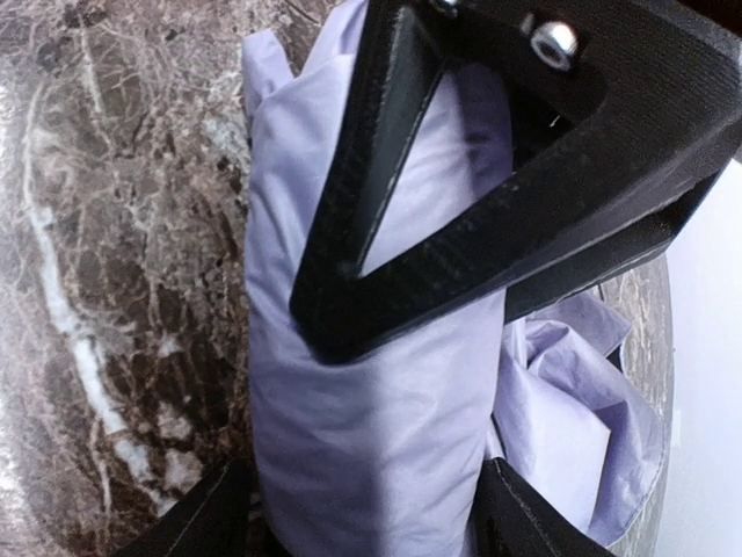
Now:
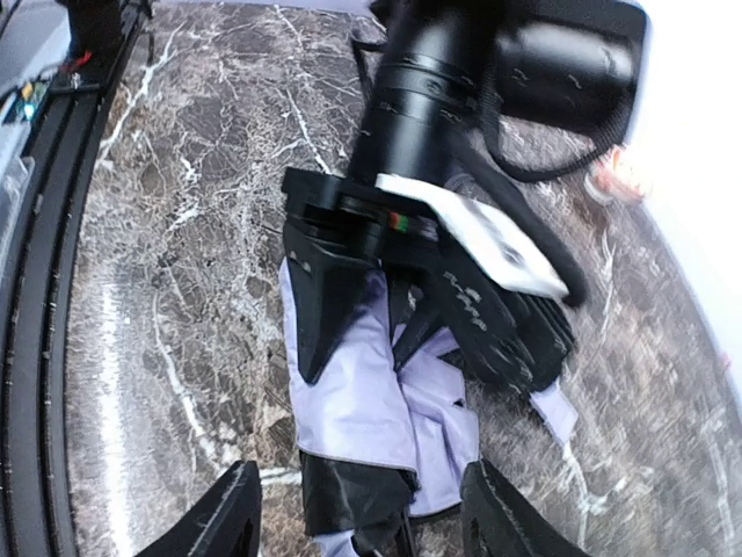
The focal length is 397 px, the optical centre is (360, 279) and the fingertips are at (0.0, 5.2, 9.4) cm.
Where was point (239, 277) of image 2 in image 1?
[228, 77]
